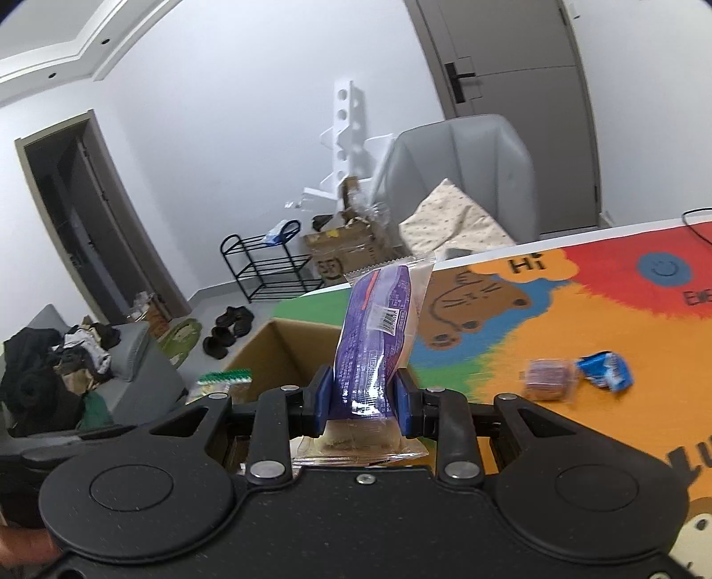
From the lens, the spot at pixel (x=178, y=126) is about 1.89 m away.
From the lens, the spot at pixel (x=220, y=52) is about 1.55 m away.
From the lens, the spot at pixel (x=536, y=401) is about 0.27 m away.
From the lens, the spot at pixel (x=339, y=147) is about 1.69 m away.
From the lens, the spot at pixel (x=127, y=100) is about 1.78 m away.
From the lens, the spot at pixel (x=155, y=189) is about 2.24 m away.
